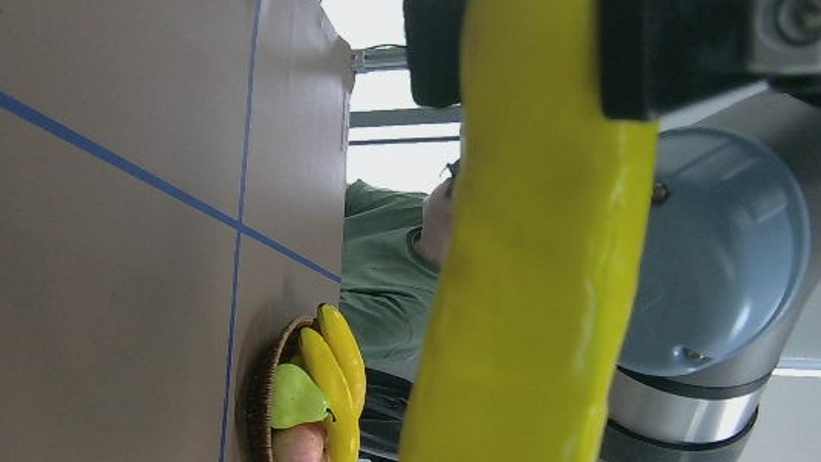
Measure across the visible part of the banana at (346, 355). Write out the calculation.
Physical size ≈ 13.2 cm
Edges: (325, 304), (364, 397)
Size in the image = √((364 − 325)² + (397 − 304)²) = 101 px
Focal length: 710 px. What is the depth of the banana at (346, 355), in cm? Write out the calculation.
Depth = focal length × physical size ÷ size in the image = 710 × 13.2 ÷ 101 = 92.8 cm
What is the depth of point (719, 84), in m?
0.104
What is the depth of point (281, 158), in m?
0.935
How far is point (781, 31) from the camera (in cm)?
9.4
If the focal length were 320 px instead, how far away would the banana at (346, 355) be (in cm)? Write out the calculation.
Depth = focal length × physical size ÷ size in the image = 320 × 13.2 ÷ 101 = 41.8 cm
